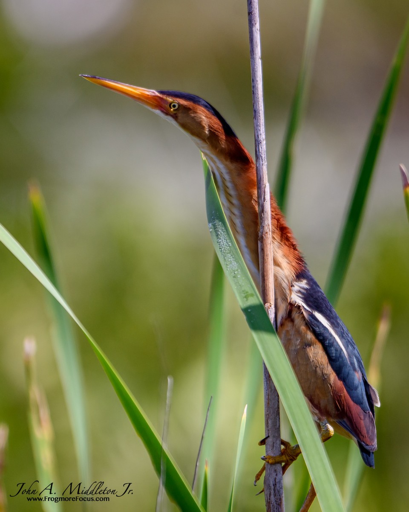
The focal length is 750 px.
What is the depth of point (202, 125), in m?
0.407
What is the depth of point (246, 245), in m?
0.409
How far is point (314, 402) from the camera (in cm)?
41.5
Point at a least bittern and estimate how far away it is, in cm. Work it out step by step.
Position in the image: (293, 277)
Edge pixels: (176, 93), (372, 465)
Size in the image = sqrt((372 - 176)^2 + (465 - 93)^2) = 420 px
Physical size: about 23.0 cm
Distance from the camera = focal length * physical size / size in the image = 750 * 23.0 / 420 = 41.1 cm
